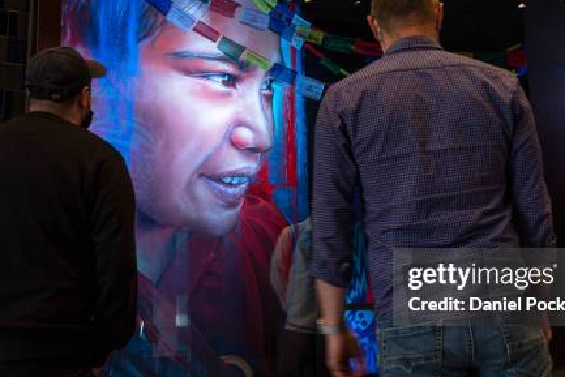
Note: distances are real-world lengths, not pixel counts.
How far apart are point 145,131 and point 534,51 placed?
174 cm

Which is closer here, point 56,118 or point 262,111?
point 56,118

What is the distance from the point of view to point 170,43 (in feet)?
8.14

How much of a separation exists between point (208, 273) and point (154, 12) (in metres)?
0.90

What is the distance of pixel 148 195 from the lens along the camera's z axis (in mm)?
2379

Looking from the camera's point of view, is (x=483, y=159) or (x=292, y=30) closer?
(x=483, y=159)

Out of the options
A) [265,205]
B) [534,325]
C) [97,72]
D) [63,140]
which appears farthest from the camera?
[265,205]

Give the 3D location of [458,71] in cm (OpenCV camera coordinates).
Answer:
(32, -21, 130)

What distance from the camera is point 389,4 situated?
54.3 inches

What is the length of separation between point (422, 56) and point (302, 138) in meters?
1.35

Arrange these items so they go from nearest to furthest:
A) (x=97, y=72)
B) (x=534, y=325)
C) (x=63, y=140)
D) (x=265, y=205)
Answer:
1. (x=534, y=325)
2. (x=63, y=140)
3. (x=97, y=72)
4. (x=265, y=205)

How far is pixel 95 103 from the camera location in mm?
2293

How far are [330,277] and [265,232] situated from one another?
4.12 ft

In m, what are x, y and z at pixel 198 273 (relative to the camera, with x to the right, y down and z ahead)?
(-0.28, 0.28, 2.41)

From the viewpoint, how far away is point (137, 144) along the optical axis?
2.36 meters

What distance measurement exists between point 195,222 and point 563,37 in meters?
1.77

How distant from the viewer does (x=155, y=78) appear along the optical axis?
243 cm

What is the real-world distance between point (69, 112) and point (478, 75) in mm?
829

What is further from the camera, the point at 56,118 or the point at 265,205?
the point at 265,205

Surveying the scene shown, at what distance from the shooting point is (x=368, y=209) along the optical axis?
4.31 feet

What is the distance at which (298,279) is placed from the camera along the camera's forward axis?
2.55 m

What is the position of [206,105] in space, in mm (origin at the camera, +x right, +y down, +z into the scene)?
(-262, -290, 2518)

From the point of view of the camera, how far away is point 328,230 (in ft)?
4.28
